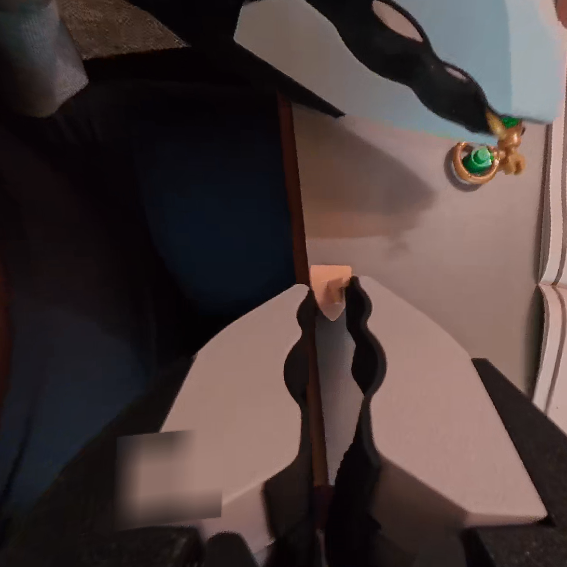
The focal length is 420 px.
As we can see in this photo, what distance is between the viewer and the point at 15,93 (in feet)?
0.947

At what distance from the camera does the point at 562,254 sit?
15.7 cm

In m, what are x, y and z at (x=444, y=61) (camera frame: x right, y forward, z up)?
(0.043, 0.109, 0.057)

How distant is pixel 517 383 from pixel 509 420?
9.5 centimetres

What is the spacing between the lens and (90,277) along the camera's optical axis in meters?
0.217

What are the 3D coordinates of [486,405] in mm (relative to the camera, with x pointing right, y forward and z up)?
(40, 75, -24)

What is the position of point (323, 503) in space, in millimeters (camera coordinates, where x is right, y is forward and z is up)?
(15, 137, -77)

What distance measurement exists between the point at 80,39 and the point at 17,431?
36.49 inches

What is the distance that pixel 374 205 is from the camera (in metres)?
0.156

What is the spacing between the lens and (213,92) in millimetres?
303

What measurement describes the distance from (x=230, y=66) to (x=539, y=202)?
0.129m

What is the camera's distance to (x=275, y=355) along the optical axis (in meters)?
0.094

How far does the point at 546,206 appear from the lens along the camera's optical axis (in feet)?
0.534

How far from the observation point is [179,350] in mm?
267

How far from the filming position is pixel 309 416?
15.0 centimetres

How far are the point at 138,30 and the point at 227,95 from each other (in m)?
0.755
